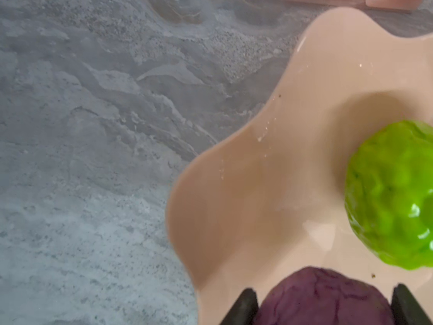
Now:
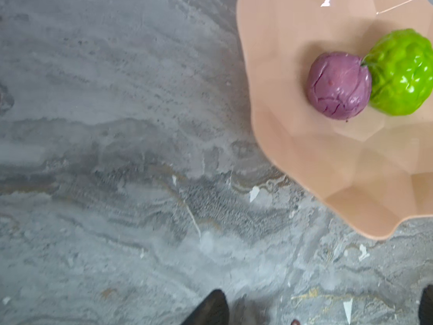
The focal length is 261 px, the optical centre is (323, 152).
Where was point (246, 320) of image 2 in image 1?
out of view
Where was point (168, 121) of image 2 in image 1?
[110, 317]
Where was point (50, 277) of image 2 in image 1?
out of view
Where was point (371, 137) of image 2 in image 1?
hidden
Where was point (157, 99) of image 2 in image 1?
[93, 286]
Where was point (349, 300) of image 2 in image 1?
out of view
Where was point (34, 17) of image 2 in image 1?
out of view
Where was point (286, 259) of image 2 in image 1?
out of view
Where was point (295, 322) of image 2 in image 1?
out of view
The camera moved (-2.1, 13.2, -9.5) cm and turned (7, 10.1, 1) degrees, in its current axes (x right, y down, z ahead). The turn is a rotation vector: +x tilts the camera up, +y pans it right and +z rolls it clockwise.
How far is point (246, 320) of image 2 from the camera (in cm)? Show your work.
Match in image 1: out of view, so can't triangulate
Depth by eye ≈ 20.7 cm
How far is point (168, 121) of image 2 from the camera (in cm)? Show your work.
Match in image 1: (110, 317)
Lens distortion: small, but non-square pixels can throw off triangulation
Depth by eye ≈ 21.0 cm
